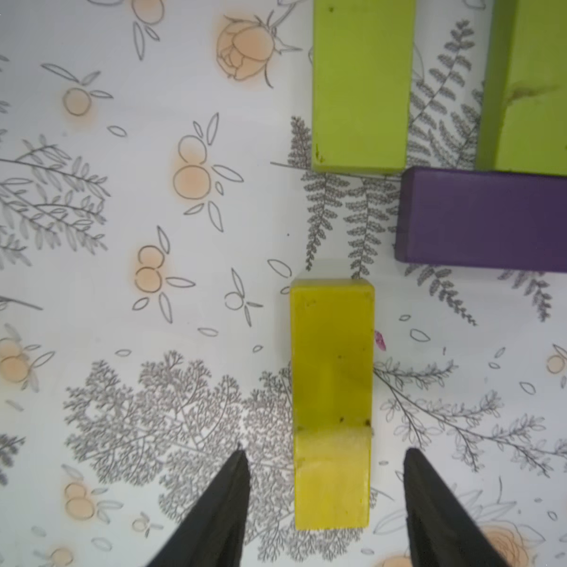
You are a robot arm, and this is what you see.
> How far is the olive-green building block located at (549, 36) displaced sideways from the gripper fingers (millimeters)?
right by 67 millimeters
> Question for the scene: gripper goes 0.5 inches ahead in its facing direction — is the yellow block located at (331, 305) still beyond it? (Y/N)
Y
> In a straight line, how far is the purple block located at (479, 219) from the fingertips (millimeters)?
87 millimeters
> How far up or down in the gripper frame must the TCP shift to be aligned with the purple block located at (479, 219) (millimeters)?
up by 60 millimeters
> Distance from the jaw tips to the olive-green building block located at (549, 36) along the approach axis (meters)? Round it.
0.05 meters
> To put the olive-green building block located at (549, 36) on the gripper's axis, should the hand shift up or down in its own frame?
up
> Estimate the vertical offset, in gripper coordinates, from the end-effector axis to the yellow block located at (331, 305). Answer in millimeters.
up by 35 millimeters
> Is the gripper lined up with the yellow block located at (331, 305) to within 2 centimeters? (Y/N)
N
